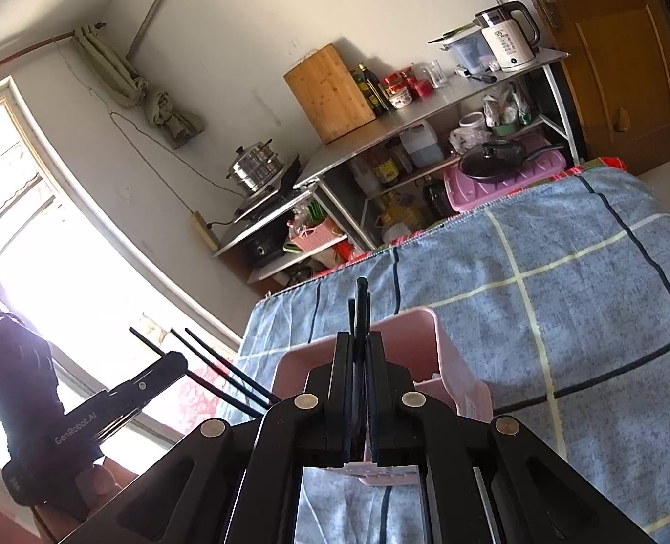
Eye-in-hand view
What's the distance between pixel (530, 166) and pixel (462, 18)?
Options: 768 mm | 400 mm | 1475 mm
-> 768 mm
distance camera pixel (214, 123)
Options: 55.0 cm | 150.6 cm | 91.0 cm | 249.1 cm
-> 150.6 cm
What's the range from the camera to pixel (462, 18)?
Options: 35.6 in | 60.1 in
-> 35.6 in
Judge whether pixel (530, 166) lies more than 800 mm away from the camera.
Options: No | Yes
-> Yes
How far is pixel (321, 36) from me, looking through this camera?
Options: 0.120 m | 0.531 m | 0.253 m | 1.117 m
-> 1.117 m
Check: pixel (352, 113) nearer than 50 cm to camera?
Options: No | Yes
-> No
